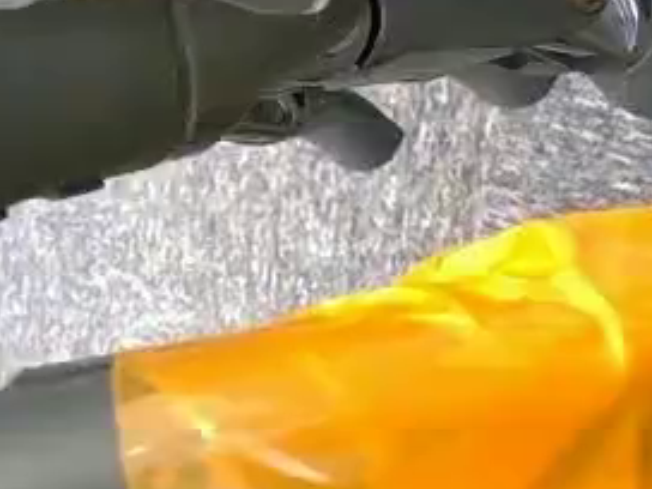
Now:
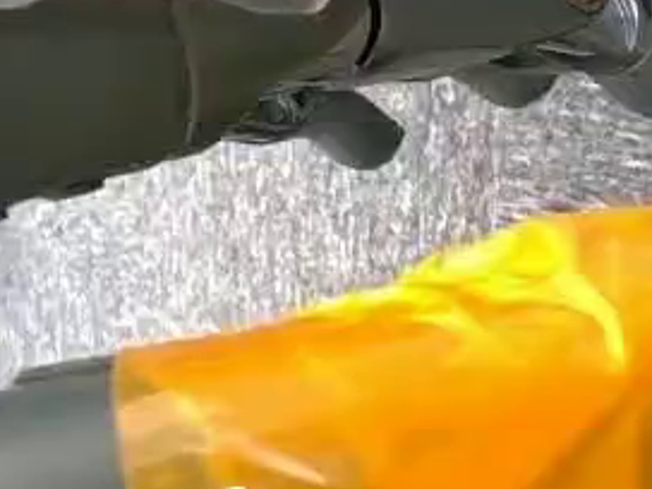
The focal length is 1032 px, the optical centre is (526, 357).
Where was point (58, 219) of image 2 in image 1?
hidden
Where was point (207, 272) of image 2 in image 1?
[182, 243]
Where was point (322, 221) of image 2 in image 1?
[303, 207]
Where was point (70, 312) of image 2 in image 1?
[38, 268]
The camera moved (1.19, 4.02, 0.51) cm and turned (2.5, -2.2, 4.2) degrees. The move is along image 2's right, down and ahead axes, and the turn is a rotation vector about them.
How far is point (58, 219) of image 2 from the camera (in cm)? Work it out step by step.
Same point in image 1: hidden, so can't triangulate
Estimated depth ≈ 113.1 cm
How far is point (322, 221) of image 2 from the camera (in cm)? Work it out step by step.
Same point in image 1: (303, 207)
Lens distortion: small
With the camera's turn undone = (303, 207) rotated by (-2.5, 2.2, -4.2) degrees = (337, 269)
Shift in y = 269 - 221 = 48 px
Pixels from centre = 269 - 357 = -88 px
Depth = (focal length × move down - pixels from centre × move ahead) / shift = (1032 × 4.02 - (-88) × 0.51) / 48 = (4148.64 - (-44.88)) / 48 = 4193.52 / 48 = 87.4 cm
